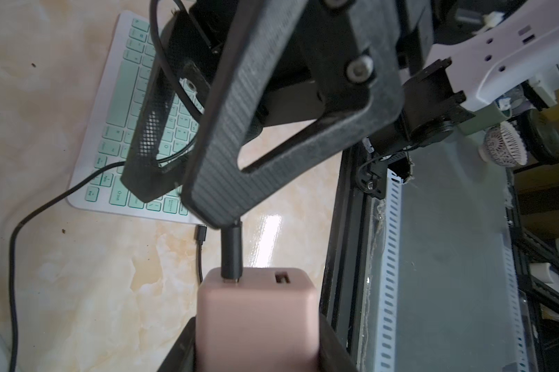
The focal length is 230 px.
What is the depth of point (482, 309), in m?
0.447
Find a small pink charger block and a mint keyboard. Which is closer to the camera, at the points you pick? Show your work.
Small pink charger block: at (258, 316), depth ~ 7.1 cm
Mint keyboard: at (105, 195), depth ~ 23.6 cm
Comparison: 7.1 < 23.6
Answer: small pink charger block
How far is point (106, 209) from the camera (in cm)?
23.4
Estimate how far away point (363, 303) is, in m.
0.335
